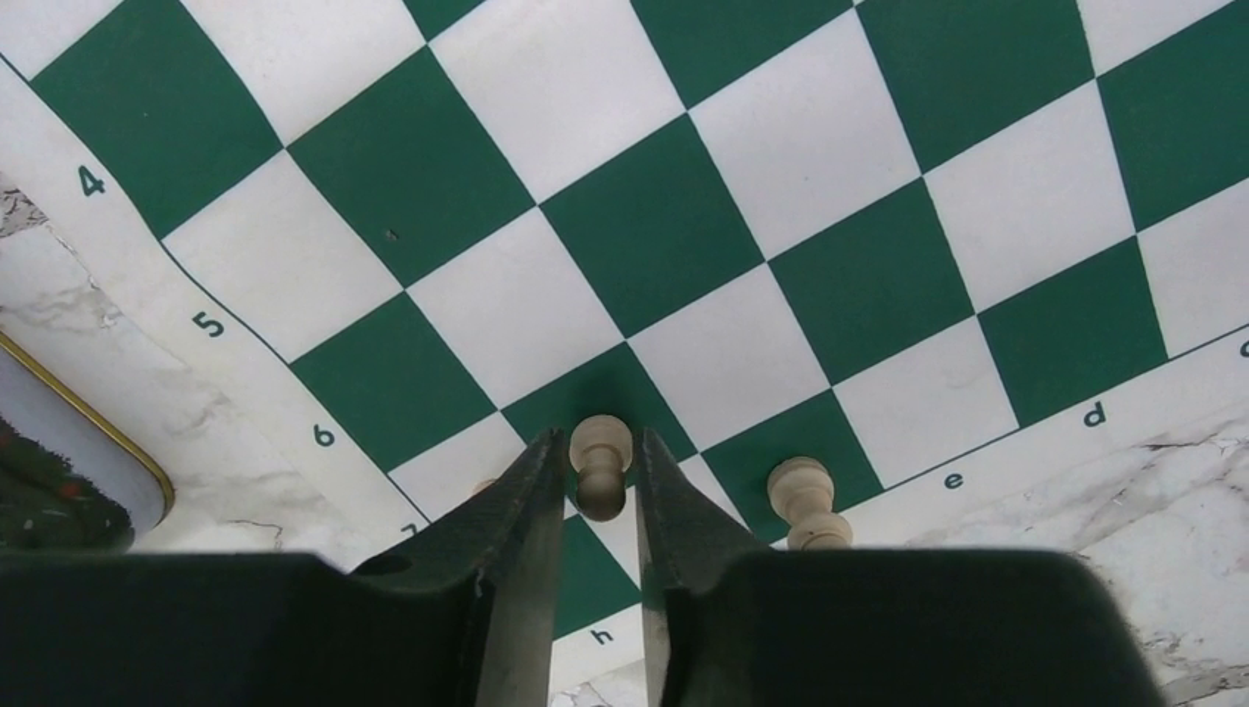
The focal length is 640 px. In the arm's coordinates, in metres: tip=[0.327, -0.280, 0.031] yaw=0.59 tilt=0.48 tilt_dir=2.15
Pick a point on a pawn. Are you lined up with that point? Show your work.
Pawn: pixel (800, 482)
Spot straight below the gripper: (599, 441)
Error right in the image ≈ 0.050 m
Error up in the image ≈ -0.015 m
Image right, in the arm's axes = (cos(yaw), sin(yaw)) = (cos(0.59), sin(0.59)) = (0.831, 0.556)
Image up, in the arm's axes = (-sin(yaw), cos(yaw)) = (-0.556, 0.831)
Move = error right · image right + error up · image up = 0.050 · (0.831, 0.556) + (-0.015) · (-0.556, 0.831) = (0.050, 0.015) m
Target = tip + move = (0.327, -0.280) + (0.050, 0.015) = (0.377, -0.265) m
Length of the move = √(0.050² + 0.015²) = 0.052 m
Lined up (within 0.02 m)? 0.052 ≥ 0.02, so no
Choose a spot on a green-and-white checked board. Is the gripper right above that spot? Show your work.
Green-and-white checked board: pixel (838, 231)
Spot straight below the gripper: (599, 441)
Error right in the image ≈ 0.053 m
Error up in the image ≈ 0.046 m
Image right, in the arm's axes = (cos(yaw), sin(yaw)) = (cos(0.59), sin(0.59)) = (0.831, 0.556)
Image up, in the arm's axes = (-sin(yaw), cos(yaw)) = (-0.556, 0.831)
Move = error right · image right + error up · image up = 0.053 · (0.831, 0.556) + 0.046 · (-0.556, 0.831) = (0.018, 0.068) m
Target = tip + move = (0.327, -0.280) + (0.018, 0.068) = (0.345, -0.212) m
Length of the move = √(0.018² + 0.068²) = 0.070 m
Lined up (within 0.02 m)? 0.070 ≥ 0.02, so no
